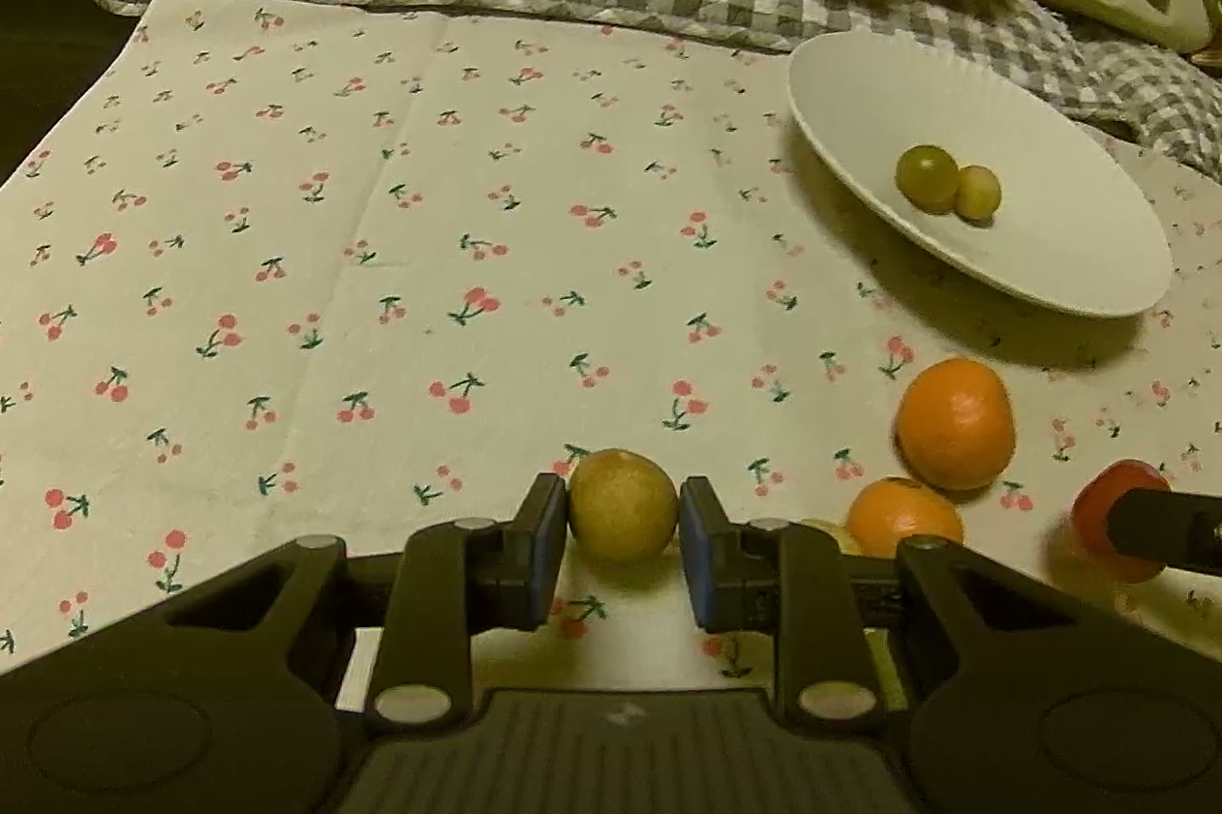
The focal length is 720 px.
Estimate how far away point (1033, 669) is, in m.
0.059
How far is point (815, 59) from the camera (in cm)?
33.0
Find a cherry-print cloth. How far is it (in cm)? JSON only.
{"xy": [345, 272], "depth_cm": 23.8}
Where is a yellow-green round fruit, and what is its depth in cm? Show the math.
Pixel: (620, 495)
Edge pixels: (622, 450), (622, 562)
Apparent size = 562 - 450 = 112 px
Actual size ≈ 2.5 cm
Distance from the camera = focal length · actual size / apparent size = 720 · 2.5 / 112 = 16.1 cm
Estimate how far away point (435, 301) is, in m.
0.237
